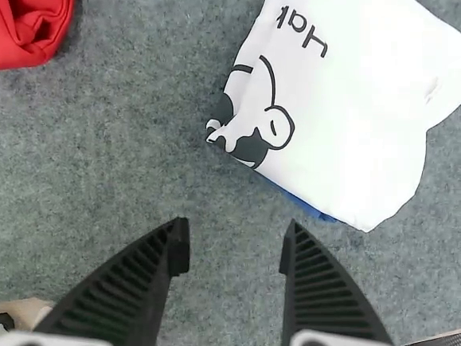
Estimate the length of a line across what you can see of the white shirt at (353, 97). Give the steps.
Real size ≈ 13.9 cm
Endpoints: (244, 42), (426, 135)
Apparent size = √((426 - 244)² + (135 - 42)²) = 204 px
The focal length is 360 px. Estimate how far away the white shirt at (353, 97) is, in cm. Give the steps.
Distance from the camera = focal length · real size / apparent size = 360 · 13.9 / 204 = 24.5 cm
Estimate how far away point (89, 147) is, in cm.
25.1
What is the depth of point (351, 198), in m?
0.242
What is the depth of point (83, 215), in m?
0.254
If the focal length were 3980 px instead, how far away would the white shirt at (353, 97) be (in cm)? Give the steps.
Distance from the camera = focal length · real size / apparent size = 3980 · 13.9 / 204 = 271.2 cm
